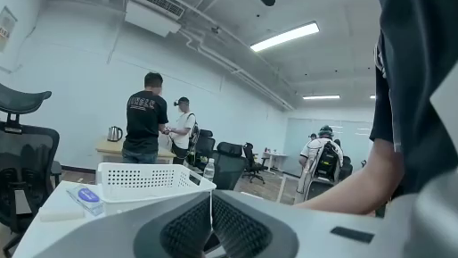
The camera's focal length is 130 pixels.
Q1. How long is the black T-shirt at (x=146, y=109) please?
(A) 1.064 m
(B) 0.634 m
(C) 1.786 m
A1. B

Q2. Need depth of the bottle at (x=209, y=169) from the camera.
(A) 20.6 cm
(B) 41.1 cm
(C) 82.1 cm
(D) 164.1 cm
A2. C

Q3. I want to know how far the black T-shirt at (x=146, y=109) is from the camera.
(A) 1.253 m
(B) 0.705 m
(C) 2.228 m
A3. A

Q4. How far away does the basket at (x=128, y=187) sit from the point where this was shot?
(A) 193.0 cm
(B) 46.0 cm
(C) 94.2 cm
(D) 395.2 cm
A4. B

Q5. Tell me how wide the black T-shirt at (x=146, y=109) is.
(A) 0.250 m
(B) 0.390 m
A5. B

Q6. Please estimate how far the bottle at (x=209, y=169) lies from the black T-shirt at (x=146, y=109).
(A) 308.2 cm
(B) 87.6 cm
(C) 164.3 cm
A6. B

